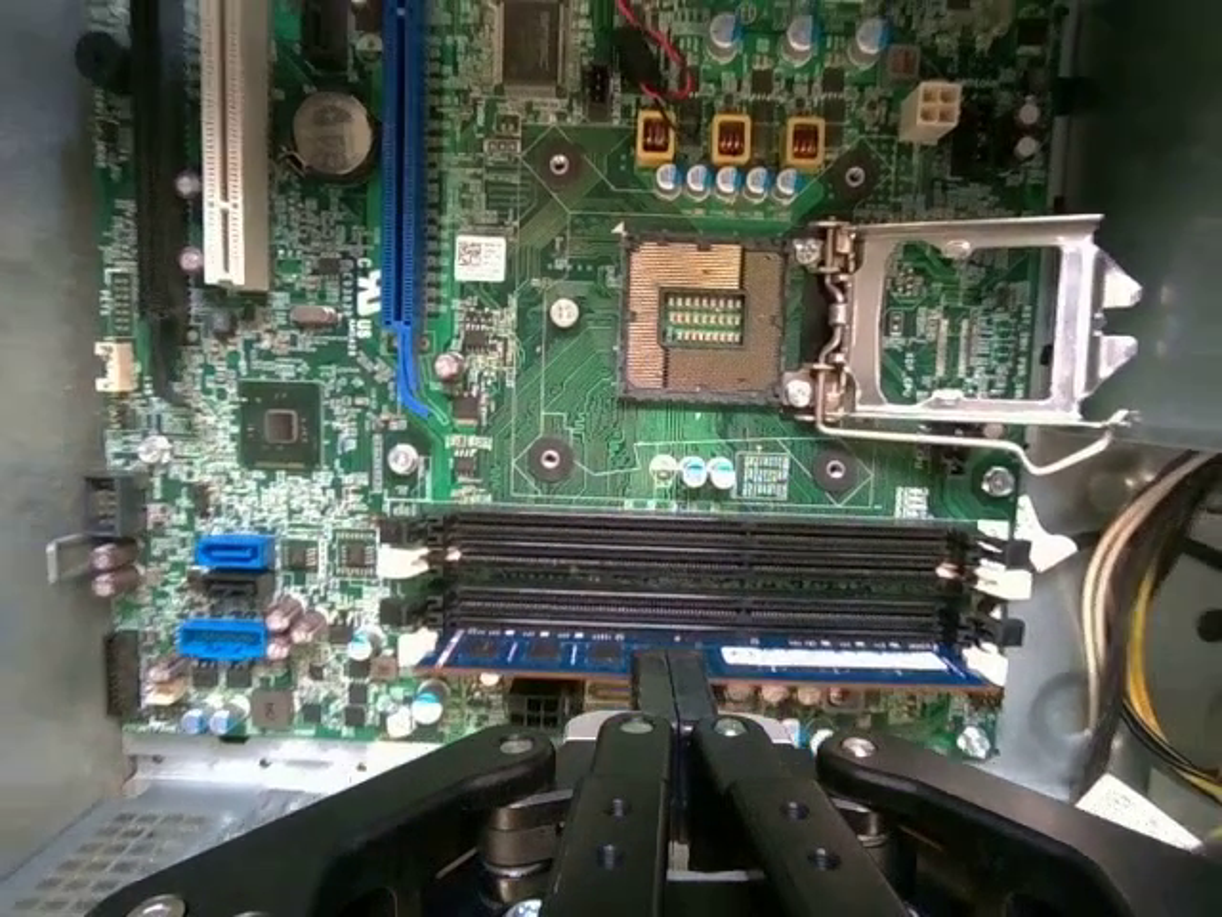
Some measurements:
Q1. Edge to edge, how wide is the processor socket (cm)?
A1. Approximately 4.0 centimetres.

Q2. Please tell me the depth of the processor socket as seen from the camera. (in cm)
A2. Estimated at 19.3 centimetres.

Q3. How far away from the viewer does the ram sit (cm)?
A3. The depth is 18.5 centimetres.

